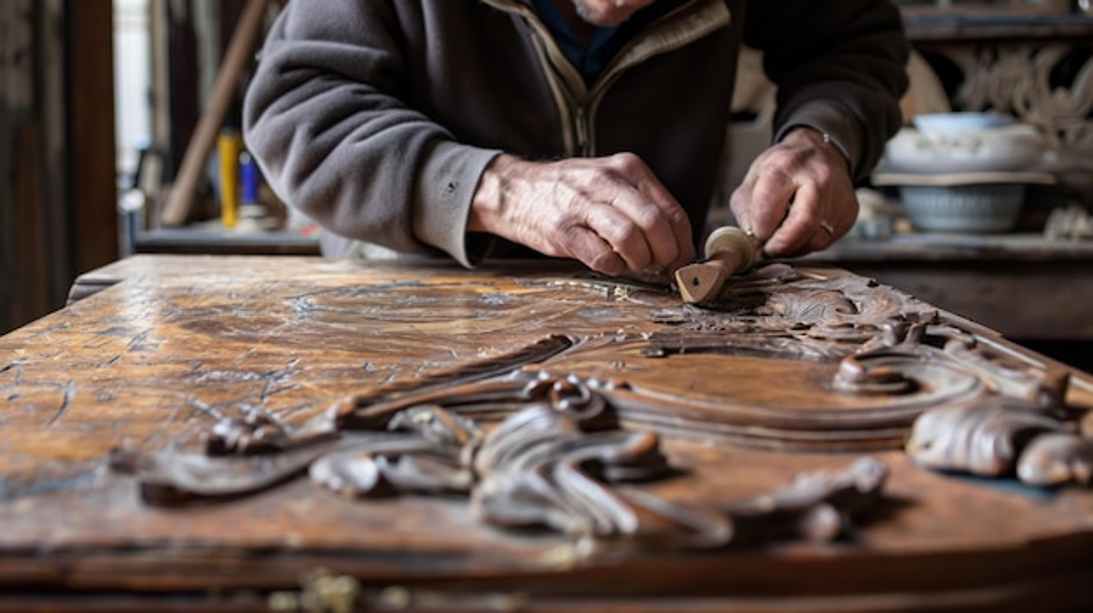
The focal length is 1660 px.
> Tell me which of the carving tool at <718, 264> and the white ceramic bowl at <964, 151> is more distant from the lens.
Ranking the carving tool at <718, 264> and the white ceramic bowl at <964, 151> by depth, the farther comes out as the white ceramic bowl.
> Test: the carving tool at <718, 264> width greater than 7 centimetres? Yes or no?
No
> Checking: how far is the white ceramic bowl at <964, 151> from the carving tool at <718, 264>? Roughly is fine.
The straight-line distance between the white ceramic bowl at <964, 151> and the carving tool at <718, 264> is 108 centimetres.
